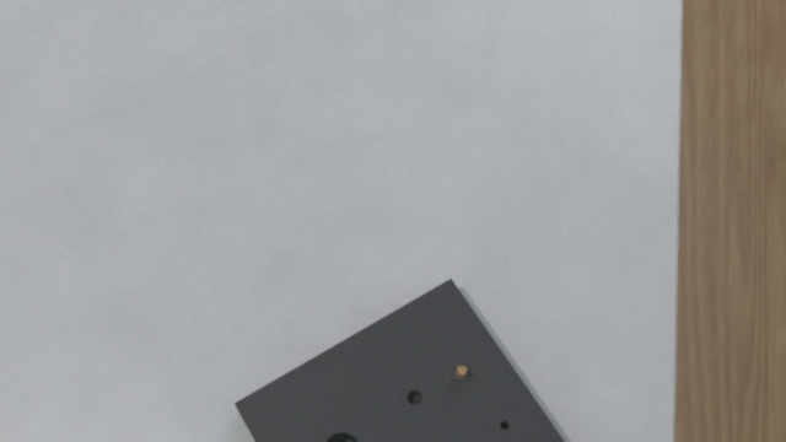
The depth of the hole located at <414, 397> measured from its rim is 0.3 inches.
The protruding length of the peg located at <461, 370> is 0.4 inches.
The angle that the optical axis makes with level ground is 64 degrees.
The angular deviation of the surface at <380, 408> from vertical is 90 degrees.
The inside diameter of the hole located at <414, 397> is 0.4 inches.
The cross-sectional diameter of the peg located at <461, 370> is 0.2 inches.
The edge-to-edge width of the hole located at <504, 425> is 0.2 inches.
